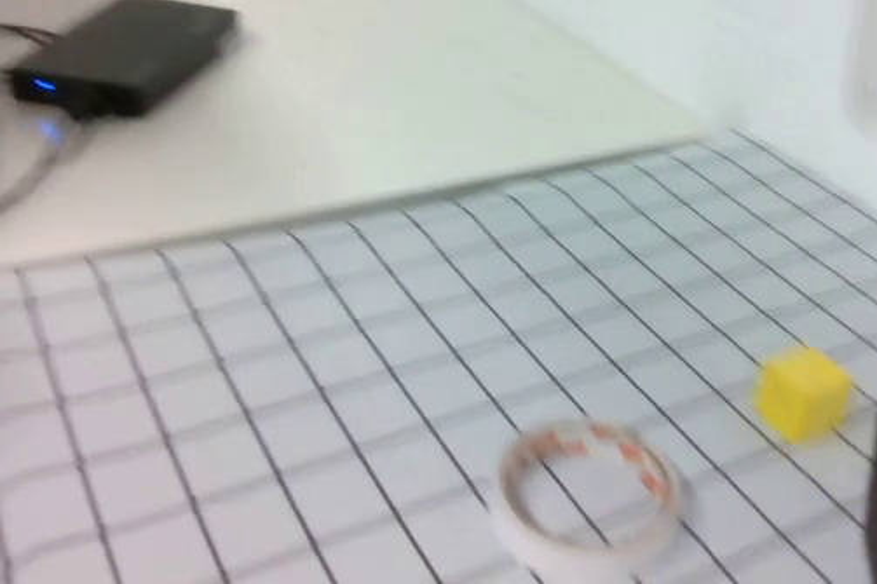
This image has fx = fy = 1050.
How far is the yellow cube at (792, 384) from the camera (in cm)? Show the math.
True size ≈ 5.1 cm
Edge pixels: (766, 363), (838, 423)
Apparent size = √((838 − 766)² + (423 − 363)²) = 94 px
Depth = focal length × true size / apparent size = 1050 × 5.1 / 94 = 57.0 cm
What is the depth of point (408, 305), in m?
0.652
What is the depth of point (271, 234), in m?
0.701
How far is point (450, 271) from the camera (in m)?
0.692
